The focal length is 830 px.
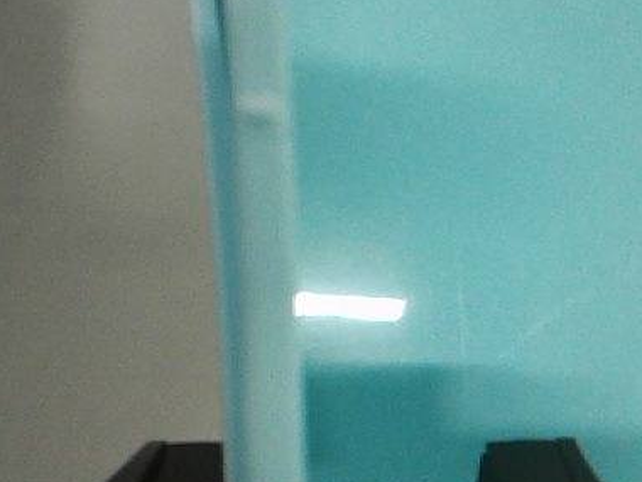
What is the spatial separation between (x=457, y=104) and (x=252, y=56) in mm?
96

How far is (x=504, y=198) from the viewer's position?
162 millimetres

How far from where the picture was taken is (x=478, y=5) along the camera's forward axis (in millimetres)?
154

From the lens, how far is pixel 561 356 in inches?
6.50

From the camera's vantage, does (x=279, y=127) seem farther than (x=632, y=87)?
No

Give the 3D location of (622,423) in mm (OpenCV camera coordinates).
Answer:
(62, 38, 170)

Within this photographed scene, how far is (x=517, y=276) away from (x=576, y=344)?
0.061 ft

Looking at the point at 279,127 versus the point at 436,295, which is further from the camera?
the point at 436,295

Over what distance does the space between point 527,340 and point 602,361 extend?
0.016 m

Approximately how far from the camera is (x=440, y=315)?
0.162 m

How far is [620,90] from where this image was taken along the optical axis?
16.0 centimetres

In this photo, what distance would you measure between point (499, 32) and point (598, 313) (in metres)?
0.059

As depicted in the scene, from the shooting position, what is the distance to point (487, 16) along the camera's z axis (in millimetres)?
155

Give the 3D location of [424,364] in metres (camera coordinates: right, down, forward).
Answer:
(0.020, 0.024, 0.162)

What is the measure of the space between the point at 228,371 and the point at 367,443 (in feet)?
0.309

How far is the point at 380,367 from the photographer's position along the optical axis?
16.2 cm

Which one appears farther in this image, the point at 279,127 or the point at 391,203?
the point at 391,203

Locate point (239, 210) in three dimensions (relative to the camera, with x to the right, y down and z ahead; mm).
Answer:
(-7, -3, 73)

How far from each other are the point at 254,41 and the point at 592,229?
0.113 meters

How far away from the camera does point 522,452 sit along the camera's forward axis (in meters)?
0.099

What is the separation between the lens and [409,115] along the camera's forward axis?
15.8 centimetres
